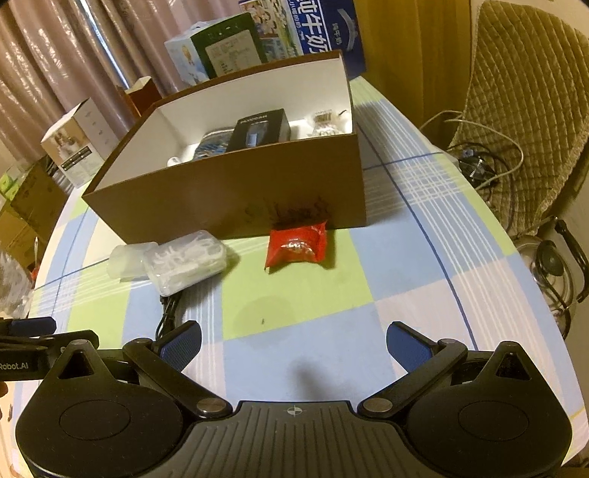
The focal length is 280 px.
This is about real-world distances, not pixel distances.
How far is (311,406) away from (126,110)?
1.67m

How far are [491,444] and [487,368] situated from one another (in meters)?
0.03

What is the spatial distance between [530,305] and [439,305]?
0.10 metres

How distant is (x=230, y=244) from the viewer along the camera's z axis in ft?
1.09

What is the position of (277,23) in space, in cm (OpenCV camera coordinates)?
(-3.8, -47.8, 49.1)

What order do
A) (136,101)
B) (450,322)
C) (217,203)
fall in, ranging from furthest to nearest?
(136,101) → (217,203) → (450,322)

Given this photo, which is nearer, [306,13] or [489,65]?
[306,13]

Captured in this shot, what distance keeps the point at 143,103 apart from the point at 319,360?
0.61 m

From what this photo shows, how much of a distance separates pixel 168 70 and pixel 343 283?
57.89 inches

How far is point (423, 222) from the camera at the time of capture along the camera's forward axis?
0.28m

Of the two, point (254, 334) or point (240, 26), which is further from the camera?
point (240, 26)

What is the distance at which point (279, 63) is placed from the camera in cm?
37.2

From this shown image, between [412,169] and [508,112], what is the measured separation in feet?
1.69

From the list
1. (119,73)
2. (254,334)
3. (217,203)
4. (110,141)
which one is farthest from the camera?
(119,73)

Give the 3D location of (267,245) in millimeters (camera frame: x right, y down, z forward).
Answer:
(-31, 7, 316)

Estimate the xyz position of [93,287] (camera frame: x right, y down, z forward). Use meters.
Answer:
(-0.317, 0.071, 0.359)

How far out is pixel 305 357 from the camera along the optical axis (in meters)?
0.23

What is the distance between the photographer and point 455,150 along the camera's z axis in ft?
2.56

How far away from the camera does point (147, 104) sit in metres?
0.52

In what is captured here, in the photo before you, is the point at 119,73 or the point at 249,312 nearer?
the point at 249,312

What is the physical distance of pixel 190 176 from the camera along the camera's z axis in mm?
254

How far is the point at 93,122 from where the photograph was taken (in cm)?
54.7

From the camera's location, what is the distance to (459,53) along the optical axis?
2.067 ft
